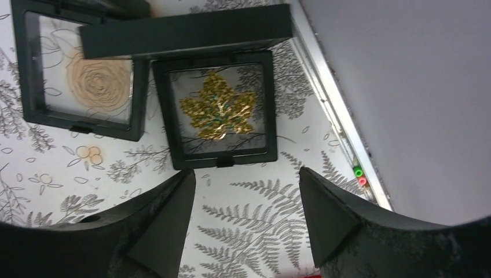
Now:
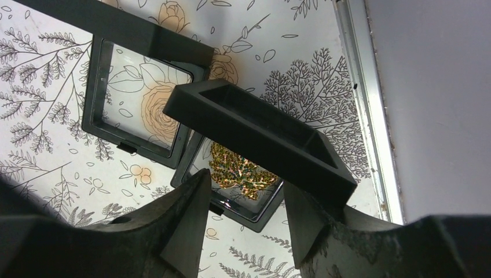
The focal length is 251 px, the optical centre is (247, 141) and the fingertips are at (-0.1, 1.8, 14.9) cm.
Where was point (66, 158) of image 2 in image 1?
[2, 161]
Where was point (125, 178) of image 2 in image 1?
[74, 164]
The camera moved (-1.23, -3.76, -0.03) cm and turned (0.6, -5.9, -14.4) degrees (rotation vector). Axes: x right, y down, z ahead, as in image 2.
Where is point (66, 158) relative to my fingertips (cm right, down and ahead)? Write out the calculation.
In image 1: (2, 161)
Lens distortion: small
Without the rotation = (2, 161) rotated by (-0.6, 5.9, 14.4) degrees = (50, 109)
Disparity in y = 109 - 158 = -49 px
Pixels from centre = 109 - 141 = -32 px
Depth = (focal length * move down - pixels from centre * move ahead) / disparity = (251 * (-3.76) - (-32) * (-0.03)) / (-49) = (-943.76 - 0.96) / (-49) = -944.72 / (-49) = 19.3 cm
Right of the camera ≈ -14.1 cm
Down from the camera ≈ 1.3 cm
Offset = (right, down, depth) - fingertips = (-14.1, 1.3, 19.3) - (-0.1, 1.8, 14.9) = (-14.0, -0.5, 4.4) cm
Between the fingers? no
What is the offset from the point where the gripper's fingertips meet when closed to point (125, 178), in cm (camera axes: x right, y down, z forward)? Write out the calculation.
In image 1: (74, 164)
Lens distortion: small
Without the rotation = (74, 164) rotated by (-0.6, 5.9, 14.4) degrees = (109, 127)
Disparity in y = 127 - 178 = -51 px
Pixels from centre = 127 - 141 = -14 px
Depth = (focal length * move down - pixels from centre * move ahead) / disparity = (251 * (-3.76) - (-14) * (-0.03)) / (-51) = (-943.76 - 0.42) / (-51) = -944.18 / (-51) = 18.5 cm
Right of the camera = (x - centre x) * depth / focal length = (125 - 247) * 18.5 / 251 = -9.0 cm
Down from the camera = (y - centre y) * depth / focal length = (178 - 141) * 18.5 / 251 = 2.7 cm
Offset = (right, down, depth) - fingertips = (-9.0, 2.7, 18.5) - (-0.1, 1.8, 14.9) = (-8.9, 0.9, 3.6) cm
Between the fingers? no
